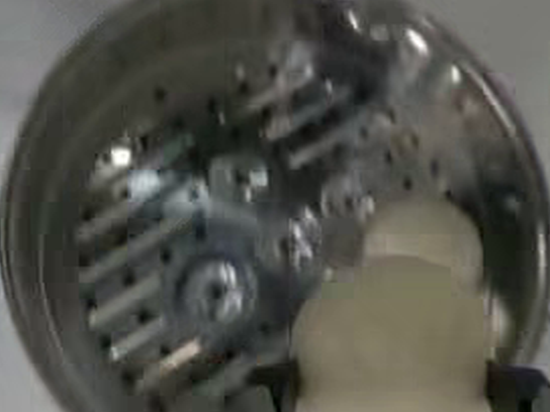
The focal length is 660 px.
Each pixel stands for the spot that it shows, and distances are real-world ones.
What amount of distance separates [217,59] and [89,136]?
0.280 feet

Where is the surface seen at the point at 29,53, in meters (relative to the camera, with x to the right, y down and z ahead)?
(-0.202, -0.127, 0.584)

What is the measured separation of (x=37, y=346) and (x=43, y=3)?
1.199 ft

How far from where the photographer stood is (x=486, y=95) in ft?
1.246

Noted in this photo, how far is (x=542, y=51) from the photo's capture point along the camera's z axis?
26.22 inches

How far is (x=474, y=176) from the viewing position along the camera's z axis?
38.9cm

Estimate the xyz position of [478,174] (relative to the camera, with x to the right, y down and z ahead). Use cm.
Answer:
(12.2, -1.9, 38.7)

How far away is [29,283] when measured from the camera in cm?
34.3

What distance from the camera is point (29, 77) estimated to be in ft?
1.899

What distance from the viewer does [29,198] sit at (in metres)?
0.346

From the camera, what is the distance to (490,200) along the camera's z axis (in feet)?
1.252

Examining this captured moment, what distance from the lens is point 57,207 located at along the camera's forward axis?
1.195 feet

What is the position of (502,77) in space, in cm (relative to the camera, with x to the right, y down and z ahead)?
(23.1, -13.0, 65.0)

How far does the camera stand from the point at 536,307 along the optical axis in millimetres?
352
